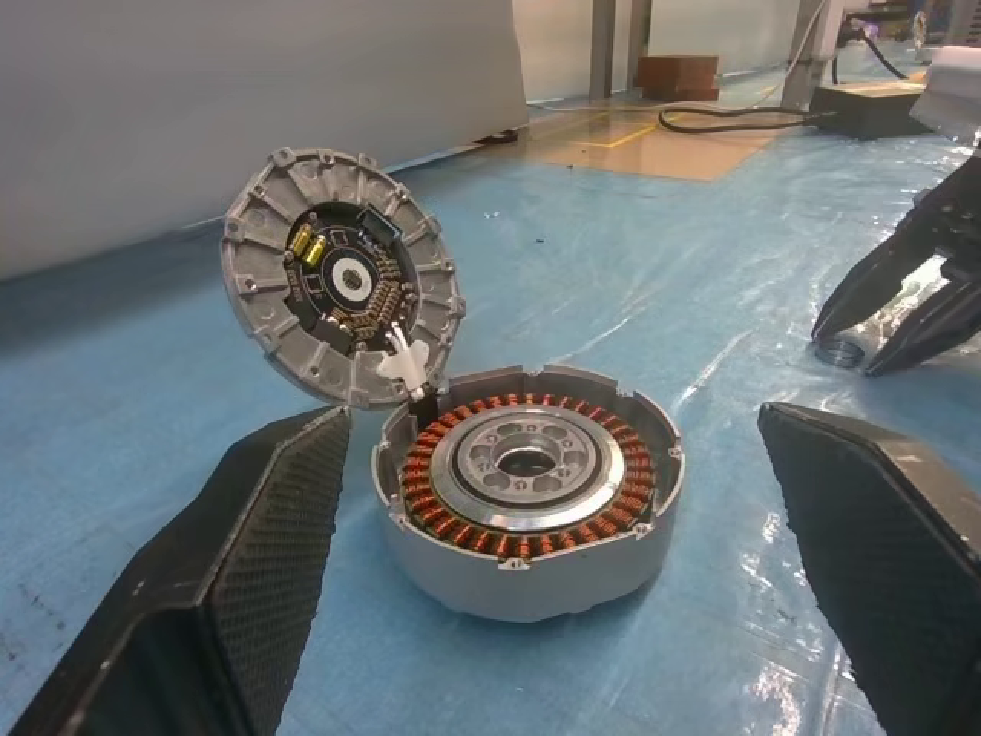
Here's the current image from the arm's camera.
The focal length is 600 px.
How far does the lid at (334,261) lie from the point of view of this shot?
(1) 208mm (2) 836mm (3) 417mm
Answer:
1
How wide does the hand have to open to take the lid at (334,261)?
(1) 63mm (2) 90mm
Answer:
2
